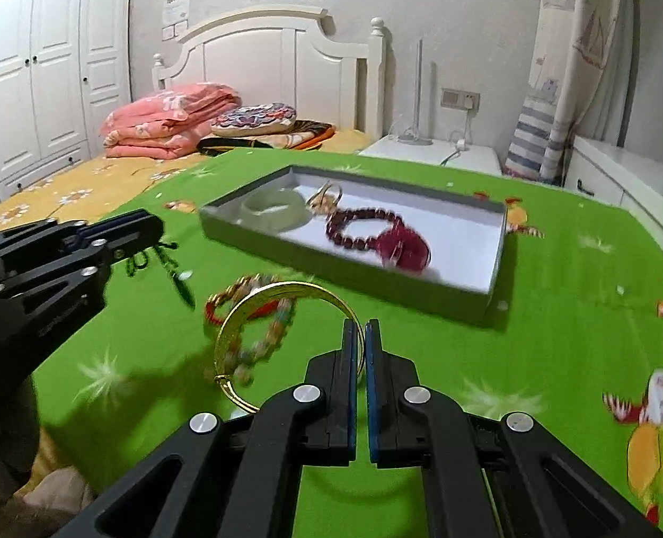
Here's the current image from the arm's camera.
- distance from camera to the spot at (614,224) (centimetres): 34.5
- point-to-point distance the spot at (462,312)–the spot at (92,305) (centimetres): 22.3
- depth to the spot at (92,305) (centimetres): 11.1
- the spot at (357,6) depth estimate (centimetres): 113.9
